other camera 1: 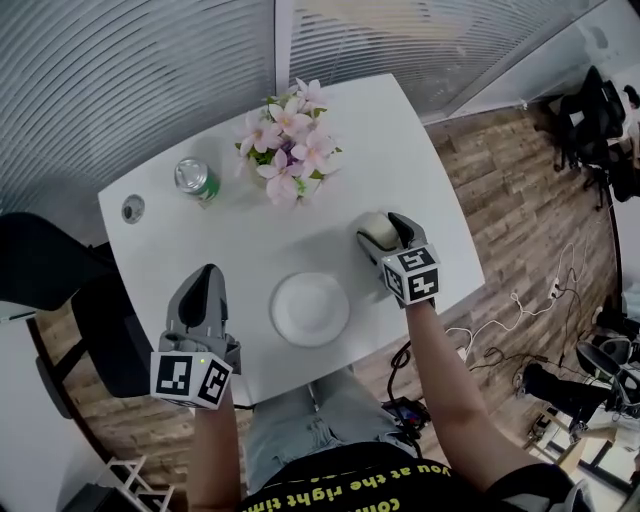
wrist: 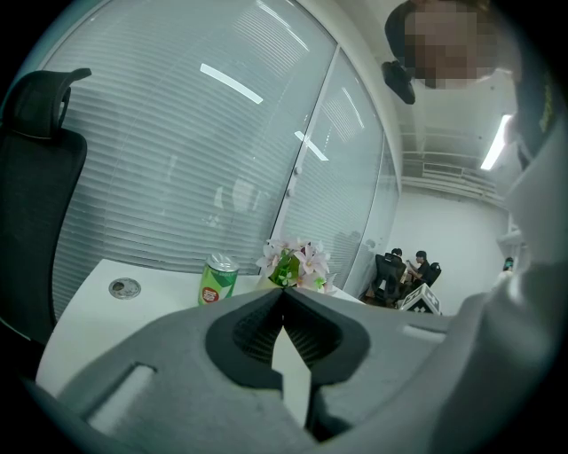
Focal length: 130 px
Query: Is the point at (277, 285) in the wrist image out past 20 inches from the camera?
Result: no
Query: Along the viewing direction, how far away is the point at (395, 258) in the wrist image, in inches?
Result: The photo places the point at (395, 258) in the wrist image at a depth of 67.8 inches.
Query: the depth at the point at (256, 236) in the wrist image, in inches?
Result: From the lens, the point at (256, 236) in the wrist image is about 19.2 inches away.
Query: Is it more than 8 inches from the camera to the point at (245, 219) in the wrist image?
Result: yes
